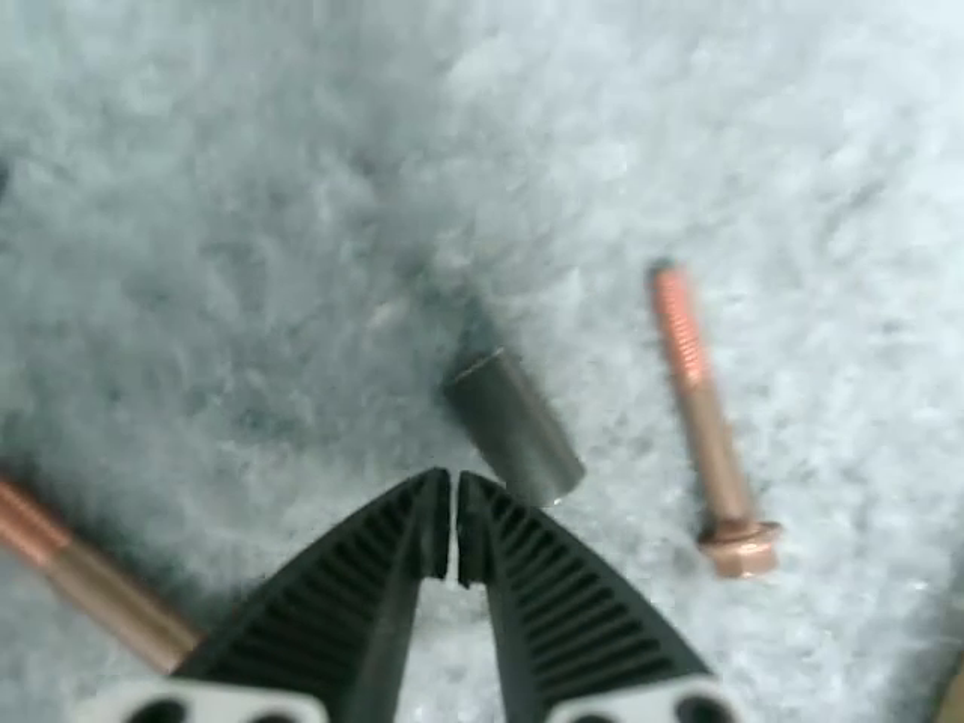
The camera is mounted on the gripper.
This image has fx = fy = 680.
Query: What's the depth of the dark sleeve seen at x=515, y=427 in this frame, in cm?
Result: 14.4 cm
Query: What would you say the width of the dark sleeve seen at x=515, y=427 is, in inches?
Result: 0.7 in
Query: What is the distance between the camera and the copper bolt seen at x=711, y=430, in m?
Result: 0.160 m
